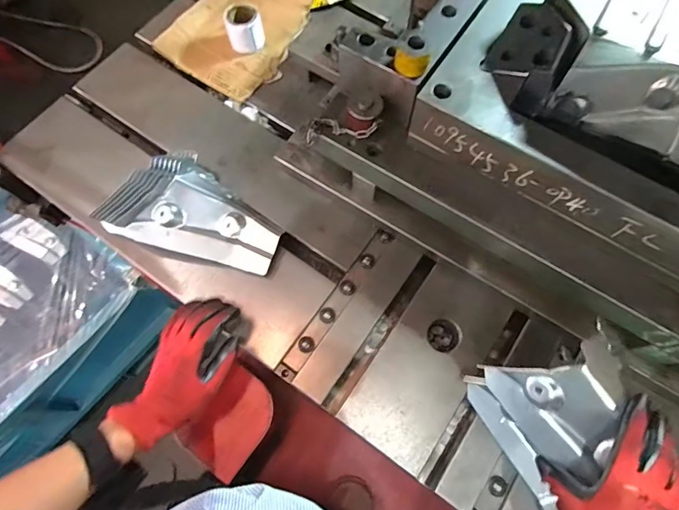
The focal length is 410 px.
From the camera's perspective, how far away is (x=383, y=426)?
52.6 cm

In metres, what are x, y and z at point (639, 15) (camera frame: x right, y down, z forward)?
(0.308, -0.245, 0.414)

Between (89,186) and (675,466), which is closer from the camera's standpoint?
(675,466)

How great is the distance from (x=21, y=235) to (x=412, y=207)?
1.33m

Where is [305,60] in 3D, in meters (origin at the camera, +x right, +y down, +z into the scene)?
(-0.058, -0.332, 0.704)

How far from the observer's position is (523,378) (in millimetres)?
431

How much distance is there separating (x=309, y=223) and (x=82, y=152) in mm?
429

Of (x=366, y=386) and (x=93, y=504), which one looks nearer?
(x=93, y=504)

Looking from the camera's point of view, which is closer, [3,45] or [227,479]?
[227,479]

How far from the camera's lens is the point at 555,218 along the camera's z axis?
49.3 cm

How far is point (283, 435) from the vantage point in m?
0.60

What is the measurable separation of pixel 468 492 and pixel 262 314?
1.152 feet

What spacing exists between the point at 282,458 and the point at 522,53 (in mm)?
611

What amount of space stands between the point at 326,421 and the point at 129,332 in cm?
95.2

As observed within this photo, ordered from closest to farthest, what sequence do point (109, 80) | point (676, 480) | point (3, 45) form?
point (676, 480) → point (109, 80) → point (3, 45)

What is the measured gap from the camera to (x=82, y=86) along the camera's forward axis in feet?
2.39

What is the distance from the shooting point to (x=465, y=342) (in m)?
0.57

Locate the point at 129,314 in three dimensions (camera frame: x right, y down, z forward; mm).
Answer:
(-629, 179, 1235)

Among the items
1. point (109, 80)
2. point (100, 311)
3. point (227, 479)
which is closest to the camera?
point (227, 479)

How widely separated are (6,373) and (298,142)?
1163mm

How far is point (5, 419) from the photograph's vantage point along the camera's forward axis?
1.07m

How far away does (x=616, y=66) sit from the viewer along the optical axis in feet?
1.34

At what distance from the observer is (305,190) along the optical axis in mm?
635
